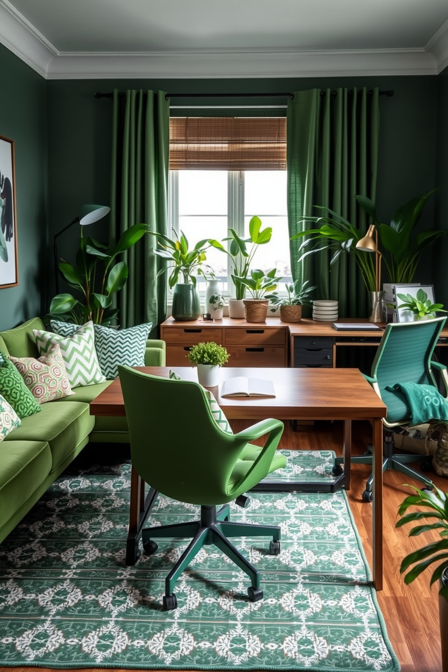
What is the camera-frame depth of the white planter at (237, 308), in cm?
478.9
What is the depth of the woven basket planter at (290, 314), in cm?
464.5
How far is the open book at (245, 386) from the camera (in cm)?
262.1
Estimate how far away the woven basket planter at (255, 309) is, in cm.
459.4
